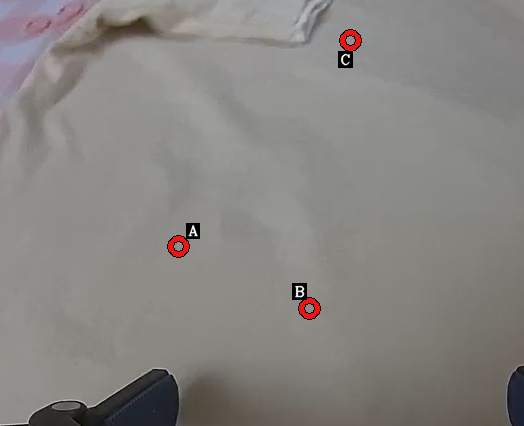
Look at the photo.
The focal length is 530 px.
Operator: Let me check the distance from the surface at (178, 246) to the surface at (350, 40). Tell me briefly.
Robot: 16.4 centimeters
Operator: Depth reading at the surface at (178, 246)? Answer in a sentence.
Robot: Its depth is about 20.2 centimeters.
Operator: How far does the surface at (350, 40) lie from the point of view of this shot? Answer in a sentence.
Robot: I'd estimate 29.2 centimeters.
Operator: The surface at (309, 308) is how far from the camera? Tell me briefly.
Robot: Depth: 18.5 centimeters.
